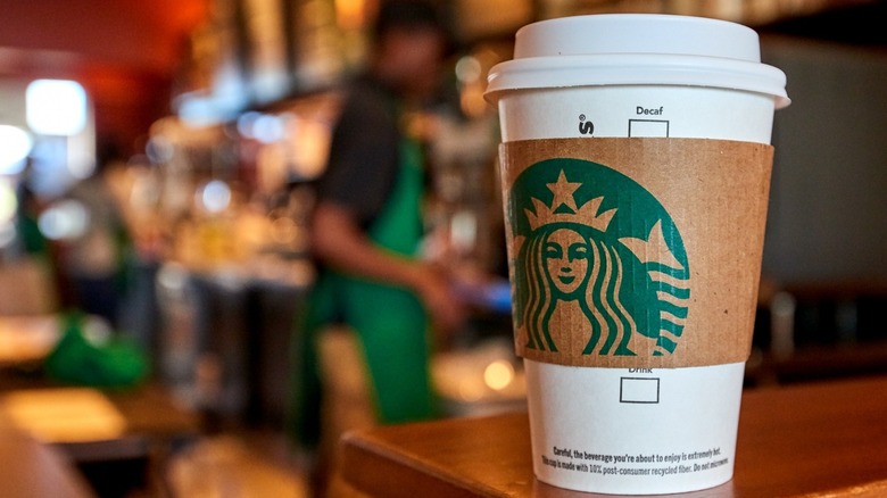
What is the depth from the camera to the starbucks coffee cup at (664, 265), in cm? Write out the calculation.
Opposite edges: (637, 15), (637, 494)
Actual size across the view ≈ 32.1 cm
Size in pixels = 494 − 15 = 479 px
Focal length ≈ 1040 px
Distance = focal length × actual size ÷ size in pixels = 1040 × 32.1 ÷ 479 = 69.7 cm
